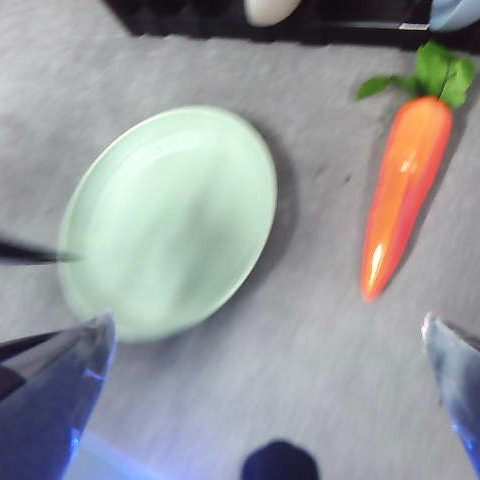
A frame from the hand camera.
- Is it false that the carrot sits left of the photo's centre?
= yes
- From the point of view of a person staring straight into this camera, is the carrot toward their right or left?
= left
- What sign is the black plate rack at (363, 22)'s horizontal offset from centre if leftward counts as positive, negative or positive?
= negative
